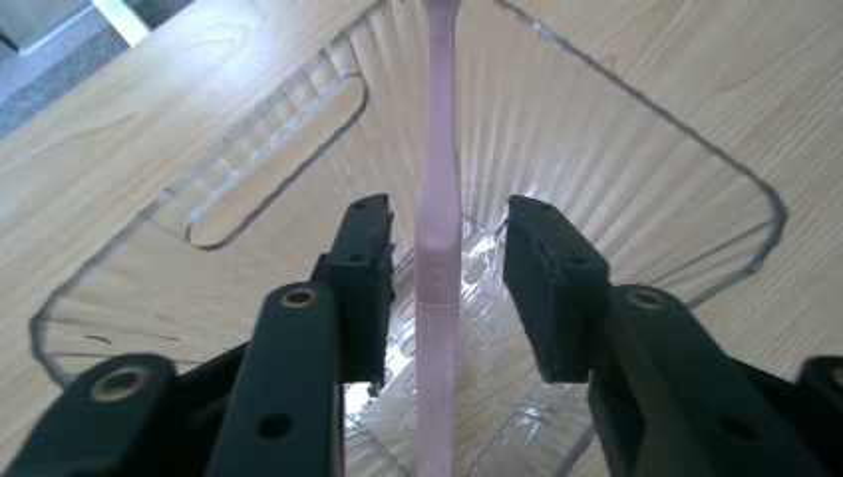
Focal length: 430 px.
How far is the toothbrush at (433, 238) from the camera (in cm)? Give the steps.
Actual span ≈ 1.0 cm
Edges: (416, 238), (460, 238)
Apparent span = 460 − 416 = 44 px
Distance from the camera = focal length × actual span ÷ apparent span = 430 × 1.0 ÷ 44 = 9.8 cm
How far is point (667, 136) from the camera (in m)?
0.201
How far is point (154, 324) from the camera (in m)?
0.196
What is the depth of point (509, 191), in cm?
19.9
